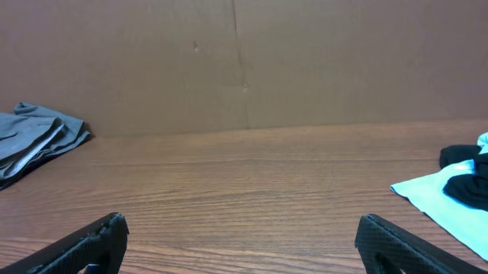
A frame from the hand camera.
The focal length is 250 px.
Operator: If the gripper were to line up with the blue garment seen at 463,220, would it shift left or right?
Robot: right
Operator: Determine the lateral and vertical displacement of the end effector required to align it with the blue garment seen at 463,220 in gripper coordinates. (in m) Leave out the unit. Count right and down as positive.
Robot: (0.268, 0.146)
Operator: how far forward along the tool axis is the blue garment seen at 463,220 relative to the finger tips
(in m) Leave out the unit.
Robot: 0.159
